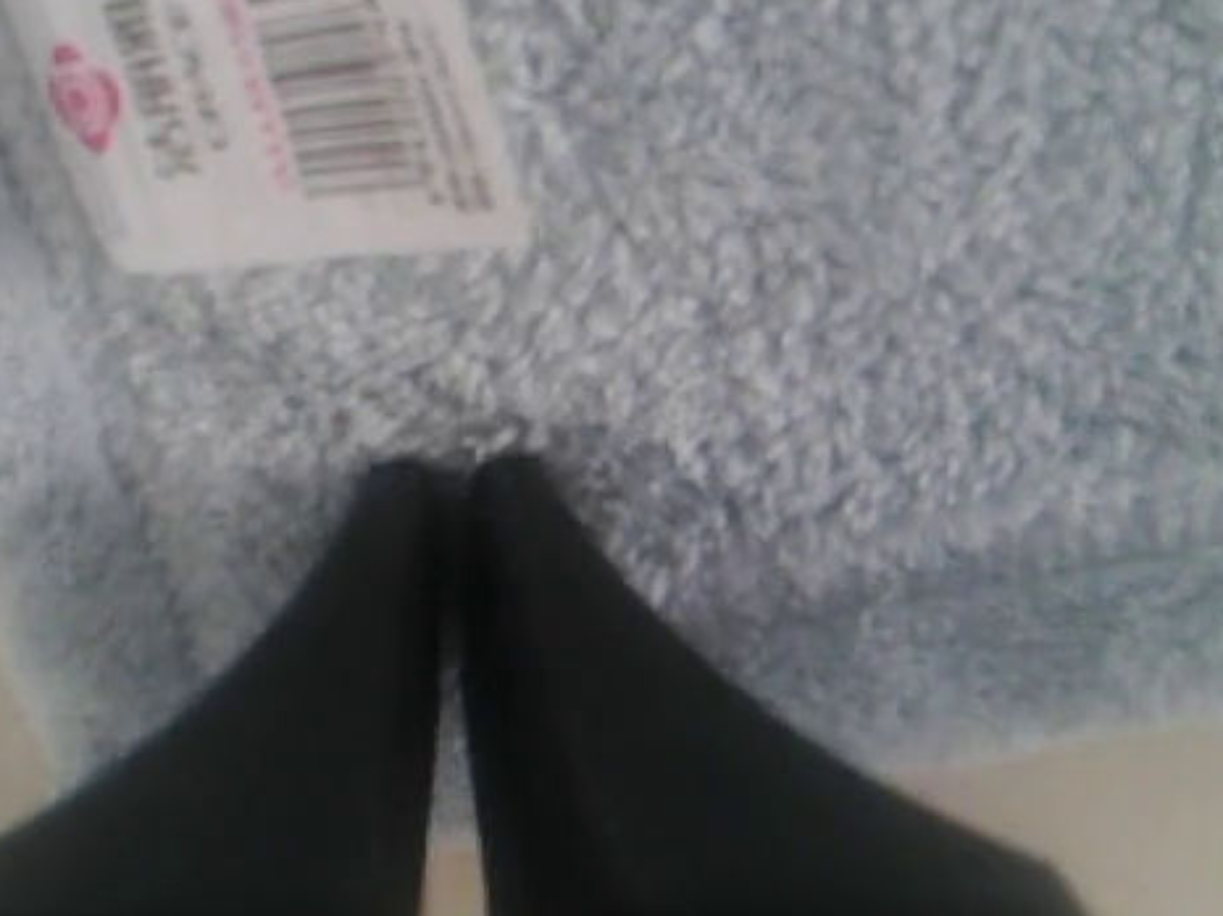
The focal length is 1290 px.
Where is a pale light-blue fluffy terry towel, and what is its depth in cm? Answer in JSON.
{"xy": [885, 14], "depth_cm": 10.3}
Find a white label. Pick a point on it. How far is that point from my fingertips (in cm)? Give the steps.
Where the fingertips would meet: pixel (468, 618), depth ≈ 12.0 cm
White label: pixel (240, 30), depth ≈ 11.0 cm
Forward = object depth - fingertip depth = 11.0 - 12.0 = -1.0 cm
Right of the fingertips ≈ -2.0 cm
Down from the fingertips ≈ -5.2 cm
Straight-line distance = √(forward² + right² + down²) = √((-1.0)² + (-2.0)² + (-5.2)²) = 5.7 cm
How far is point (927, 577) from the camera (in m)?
0.12
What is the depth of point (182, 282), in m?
0.12
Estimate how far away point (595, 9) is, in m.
0.10
